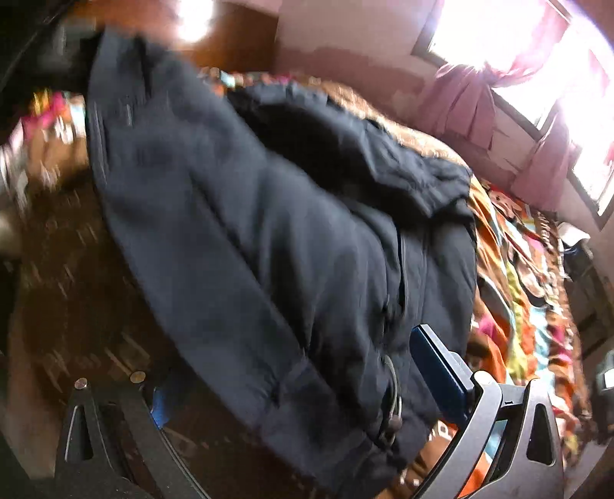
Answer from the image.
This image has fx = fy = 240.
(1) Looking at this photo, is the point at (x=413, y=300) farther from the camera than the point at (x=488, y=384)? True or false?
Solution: true
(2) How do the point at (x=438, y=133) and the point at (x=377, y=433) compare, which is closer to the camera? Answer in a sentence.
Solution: That's the point at (x=377, y=433).
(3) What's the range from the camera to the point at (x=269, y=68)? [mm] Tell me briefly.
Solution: Looks like 1196 mm.
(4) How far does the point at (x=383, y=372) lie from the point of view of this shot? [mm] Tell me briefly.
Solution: Around 134 mm.
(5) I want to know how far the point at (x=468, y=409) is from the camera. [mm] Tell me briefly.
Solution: Estimated at 56 mm.
